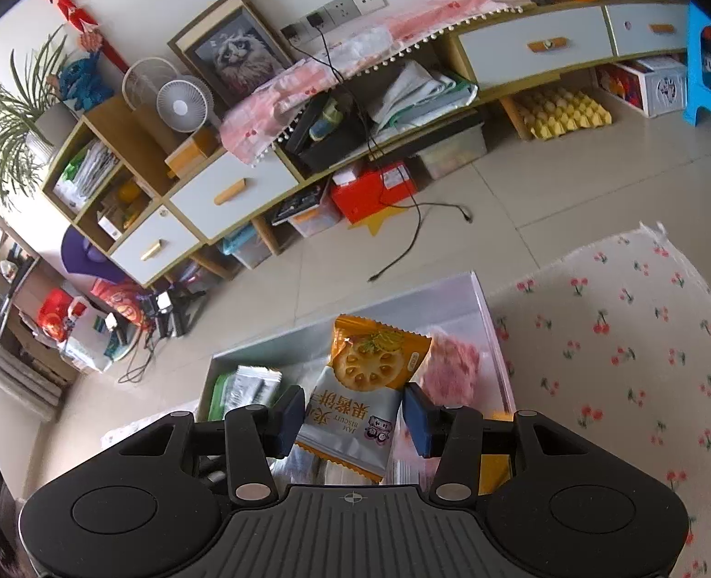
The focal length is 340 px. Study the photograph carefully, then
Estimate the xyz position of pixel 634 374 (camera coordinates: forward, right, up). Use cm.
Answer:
(15.6, 17.6, -5.0)

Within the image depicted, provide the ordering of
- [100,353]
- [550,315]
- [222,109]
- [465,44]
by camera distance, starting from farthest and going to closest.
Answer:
[100,353]
[222,109]
[465,44]
[550,315]

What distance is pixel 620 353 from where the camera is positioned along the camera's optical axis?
0.557 ft

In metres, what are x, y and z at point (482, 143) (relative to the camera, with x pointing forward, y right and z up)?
(0.875, 0.362, 0.423)

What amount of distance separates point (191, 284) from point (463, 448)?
51.25 inches

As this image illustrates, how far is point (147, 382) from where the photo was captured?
1.110 m

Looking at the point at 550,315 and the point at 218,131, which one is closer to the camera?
the point at 550,315

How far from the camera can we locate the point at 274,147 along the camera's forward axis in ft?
2.708

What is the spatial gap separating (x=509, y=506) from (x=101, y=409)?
185.5 cm

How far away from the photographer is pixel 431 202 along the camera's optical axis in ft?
2.925

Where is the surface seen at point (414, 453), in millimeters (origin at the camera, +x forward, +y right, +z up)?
(178, 34, -94)

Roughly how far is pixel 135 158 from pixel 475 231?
0.973 meters

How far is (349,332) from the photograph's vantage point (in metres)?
0.142

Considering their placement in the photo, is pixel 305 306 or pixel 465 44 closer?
pixel 465 44

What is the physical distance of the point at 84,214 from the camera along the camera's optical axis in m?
0.921

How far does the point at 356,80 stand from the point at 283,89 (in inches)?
7.94

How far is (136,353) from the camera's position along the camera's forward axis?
131.5 centimetres

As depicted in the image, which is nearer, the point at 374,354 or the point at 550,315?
the point at 374,354

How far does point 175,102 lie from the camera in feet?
2.606

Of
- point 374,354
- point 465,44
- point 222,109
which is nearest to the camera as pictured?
point 374,354

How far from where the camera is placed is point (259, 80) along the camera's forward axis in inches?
35.42

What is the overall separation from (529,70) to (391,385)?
91.8 cm

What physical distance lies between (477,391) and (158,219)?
1069 millimetres
